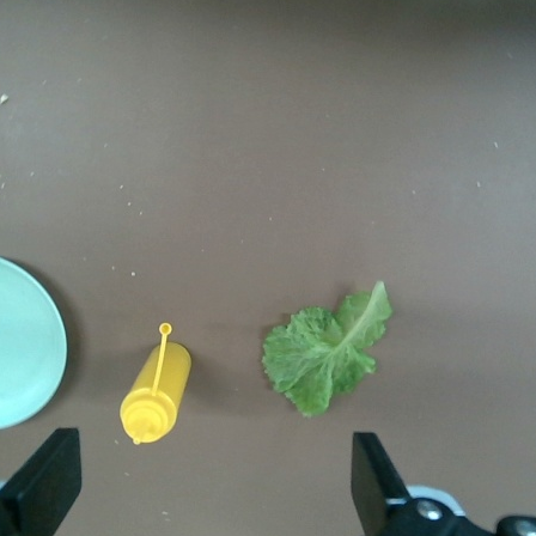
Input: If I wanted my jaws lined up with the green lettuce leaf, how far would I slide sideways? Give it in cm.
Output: right: 8.7 centimeters
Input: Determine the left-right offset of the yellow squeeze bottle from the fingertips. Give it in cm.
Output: left: 6.8 centimeters
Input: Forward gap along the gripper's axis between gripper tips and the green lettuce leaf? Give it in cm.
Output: roughly 34.8 centimeters
